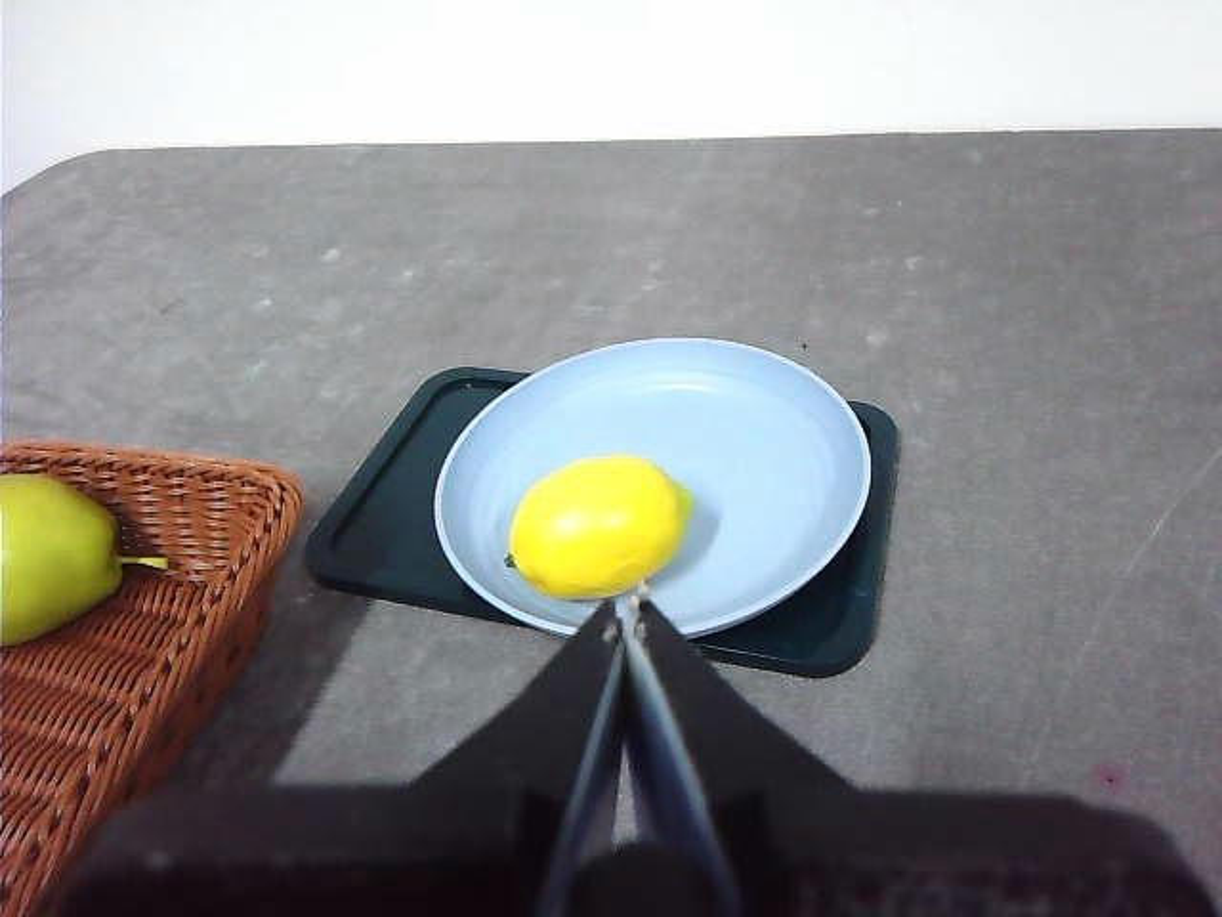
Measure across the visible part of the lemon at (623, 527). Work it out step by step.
True size ≈ 7.1 cm
Opposite edges: (510, 527), (686, 527)
Size in the image = 686 - 510 = 176 px
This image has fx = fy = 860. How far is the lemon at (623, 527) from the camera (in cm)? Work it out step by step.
Distance from the camera = focal length * true size / size in the image = 860 * 7.1 / 176 = 34.7 cm
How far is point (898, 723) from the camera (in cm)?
32.0
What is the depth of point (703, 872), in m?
0.07
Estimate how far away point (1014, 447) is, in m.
0.41
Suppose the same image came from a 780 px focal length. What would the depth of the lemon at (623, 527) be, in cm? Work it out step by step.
Distance from the camera = focal length * true size / size in the image = 780 * 7.1 / 176 = 31.5 cm
